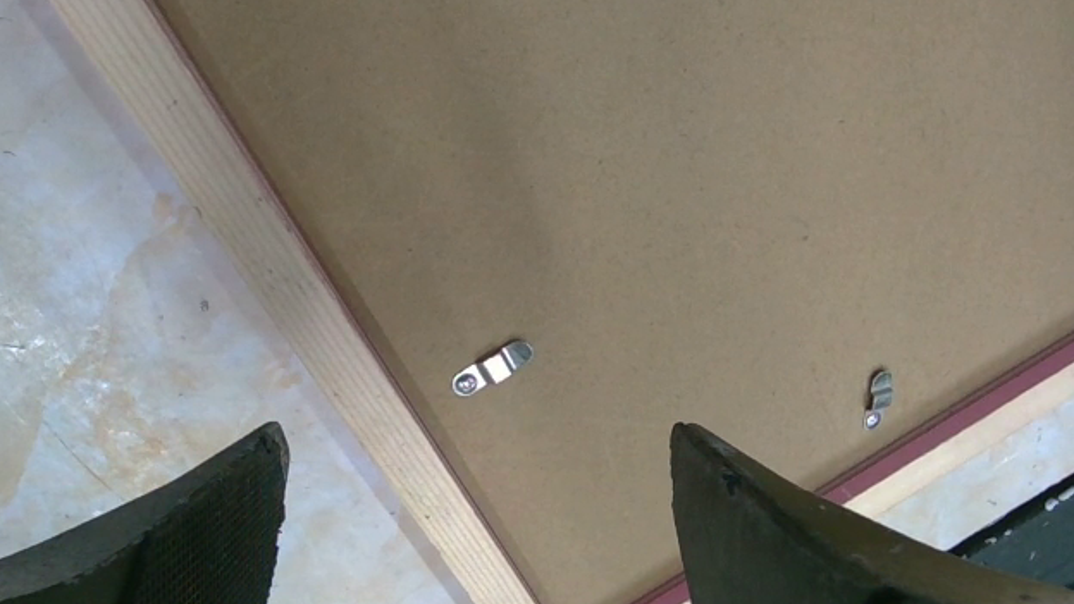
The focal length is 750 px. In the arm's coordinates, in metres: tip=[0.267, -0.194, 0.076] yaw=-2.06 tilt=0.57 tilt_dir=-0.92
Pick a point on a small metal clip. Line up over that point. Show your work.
Small metal clip: at (512, 357)
Going straight down, the gripper lands at: (424, 346)
Error right in the image ≈ 0.024 m
Error up in the image ≈ -0.005 m
Image right, in the arm's axes = (cos(yaw), sin(yaw)) = (cos(-2.06), sin(-2.06)) = (-0.470, -0.883)
Image up, in the arm's axes = (-sin(yaw), cos(yaw)) = (0.883, -0.470)
Move = error right * image right + error up * image up = 0.024 * (-0.470, -0.883) + (-0.005) * (0.883, -0.470) = (-0.016, -0.019) m
Goal = tip + move = (0.267, -0.194) + (-0.016, -0.019) = (0.251, -0.213) m
Distance to move = sqrt((-0.016)^2 + (-0.019)^2) = 0.025 m
Lined up already (within 0.02 m)? 0.025 >= 0.02, so no
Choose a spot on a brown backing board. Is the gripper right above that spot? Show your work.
Brown backing board: at (754, 166)
Going straight down, the gripper lands at: (424, 346)
Error right in the image ≈ 0.095 m
Error up in the image ≈ 0.046 m
Image right, in the arm's axes = (cos(yaw), sin(yaw)) = (cos(-2.06), sin(-2.06)) = (-0.470, -0.883)
Image up, in the arm's axes = (-sin(yaw), cos(yaw)) = (0.883, -0.470)
Move = error right * image right + error up * image up = 0.095 * (-0.470, -0.883) + 0.046 * (0.883, -0.470) = (-0.004, -0.106) m
Goal = tip + move = (0.267, -0.194) + (-0.004, -0.106) = (0.263, -0.300) m
Distance to move = sqrt((-0.004)^2 + (-0.106)^2) = 0.106 m
Lined up (within 0.02 m)? 0.106 >= 0.02, so no
